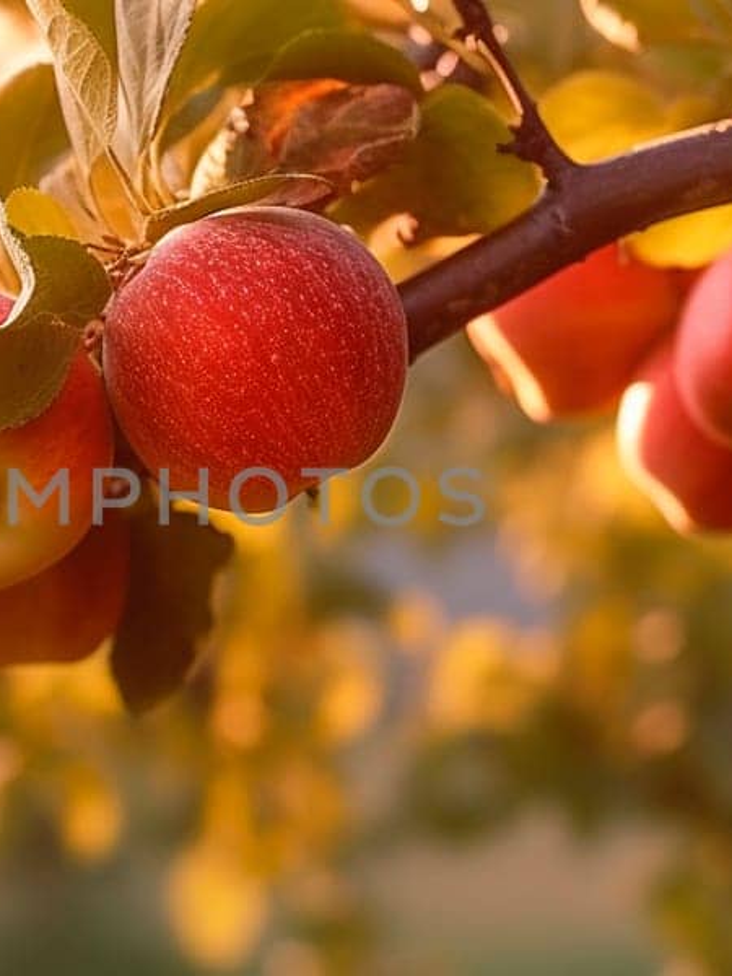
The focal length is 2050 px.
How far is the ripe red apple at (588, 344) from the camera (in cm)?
89.1
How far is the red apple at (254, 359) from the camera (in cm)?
55.4
